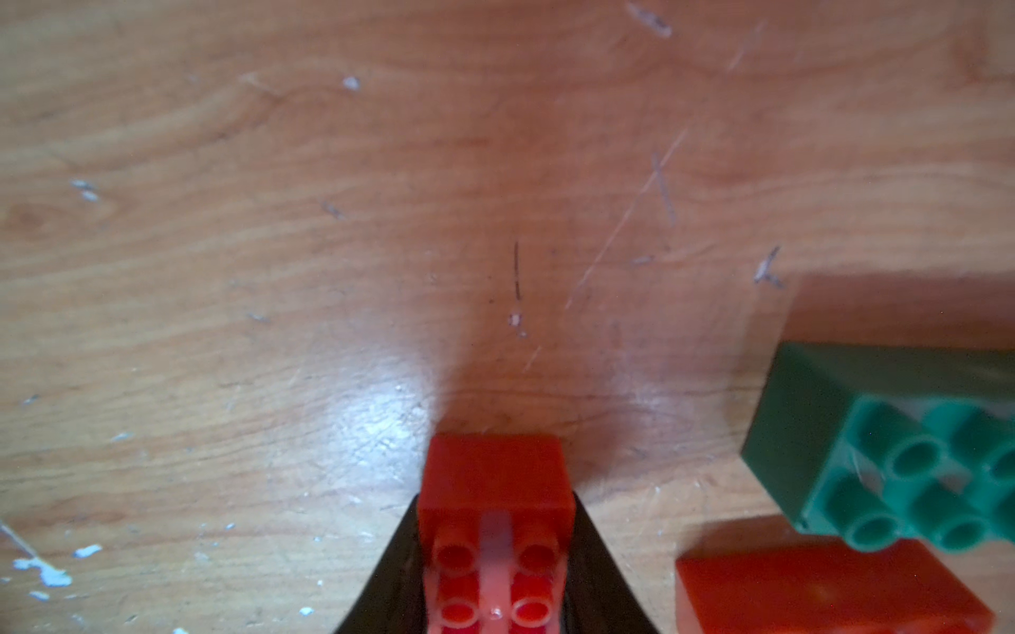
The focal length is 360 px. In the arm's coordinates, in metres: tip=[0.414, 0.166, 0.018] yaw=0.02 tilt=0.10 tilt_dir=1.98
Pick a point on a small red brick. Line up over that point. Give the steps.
Small red brick: pixel (494, 477)
Going straight down, the gripper lands at: (499, 512)
Error right in the picture ≈ -0.001 m
Error up in the picture ≈ 0.021 m
Picture right, in the arm's axes = (cos(yaw), sin(yaw)) = (cos(0.02), sin(0.02)) = (1.000, 0.020)
Picture up, in the arm's axes = (-sin(yaw), cos(yaw)) = (-0.020, 1.000)
Move = error right * picture right + error up * picture up = -0.001 * (1.000, 0.020) + 0.021 * (-0.020, 1.000) = (-0.001, 0.021) m
Target = tip + move = (0.414, 0.166) + (-0.001, 0.021) = (0.413, 0.187) m
Length of the move = sqrt((-0.001)^2 + 0.021^2) = 0.021 m
Already lined up (within 0.02 m)? 0.021 >= 0.02, so no
